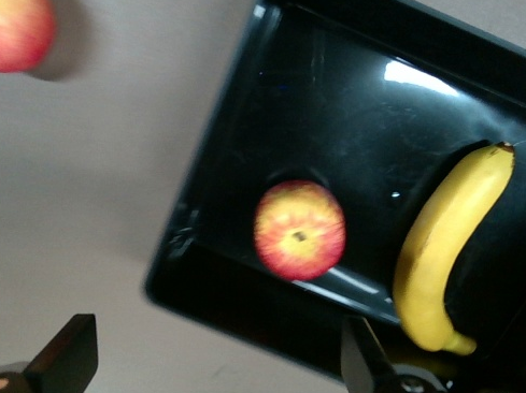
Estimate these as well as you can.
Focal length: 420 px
how far is the apple at pixel x=298, y=230 off the gripper centerline, left or right?
A. right by 4.8 cm
B. left by 4.8 cm
Answer: A.
Work out how far the gripper fingertips are from the box at pixel x=222, y=165.
A. 42.9 cm
B. 21.3 cm
Answer: B.
Along the gripper's axis, how far is the apple at pixel x=298, y=230 ahead of the jaws?
A. 13.6 cm
B. 23.6 cm
Answer: A.
Up or down from the gripper's aim in the wrist cam: how far to the apple at pixel x=298, y=230 (centimeters)?
Answer: up by 1.5 cm
